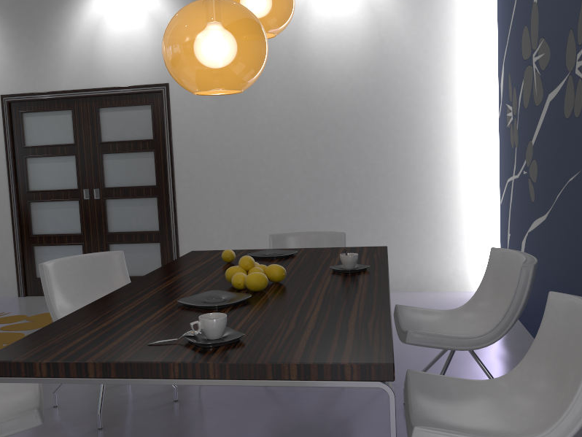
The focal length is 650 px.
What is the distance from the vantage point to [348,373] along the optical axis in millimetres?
1608

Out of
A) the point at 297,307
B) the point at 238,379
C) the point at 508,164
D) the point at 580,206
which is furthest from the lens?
the point at 508,164

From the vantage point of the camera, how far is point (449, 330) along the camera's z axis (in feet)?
9.97

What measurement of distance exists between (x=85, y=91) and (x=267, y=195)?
81.0 inches

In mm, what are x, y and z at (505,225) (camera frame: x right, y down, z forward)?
(1747, 54, 5322)

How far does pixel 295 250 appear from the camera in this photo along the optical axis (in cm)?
346

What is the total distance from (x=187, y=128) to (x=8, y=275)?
8.02 feet

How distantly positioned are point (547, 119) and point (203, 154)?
329cm

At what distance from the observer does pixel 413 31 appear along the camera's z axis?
19.1ft

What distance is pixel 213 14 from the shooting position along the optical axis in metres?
2.02

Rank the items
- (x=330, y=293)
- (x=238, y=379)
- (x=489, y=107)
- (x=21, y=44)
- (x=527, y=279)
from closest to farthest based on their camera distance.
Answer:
(x=238, y=379) → (x=330, y=293) → (x=527, y=279) → (x=489, y=107) → (x=21, y=44)

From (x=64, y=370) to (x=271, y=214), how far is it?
4.48 m

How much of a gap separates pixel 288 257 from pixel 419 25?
3311mm

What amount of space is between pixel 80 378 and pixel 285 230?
14.7ft

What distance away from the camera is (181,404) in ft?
11.4

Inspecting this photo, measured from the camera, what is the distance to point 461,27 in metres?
5.75

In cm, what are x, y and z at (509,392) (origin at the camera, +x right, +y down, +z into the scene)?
(73, 58, 218)

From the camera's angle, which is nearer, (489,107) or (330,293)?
(330,293)

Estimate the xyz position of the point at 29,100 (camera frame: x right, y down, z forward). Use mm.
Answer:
(-2600, -1175, 6363)

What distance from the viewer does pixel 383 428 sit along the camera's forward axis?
10.1 ft

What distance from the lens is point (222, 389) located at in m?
3.68

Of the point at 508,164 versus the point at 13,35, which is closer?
the point at 508,164
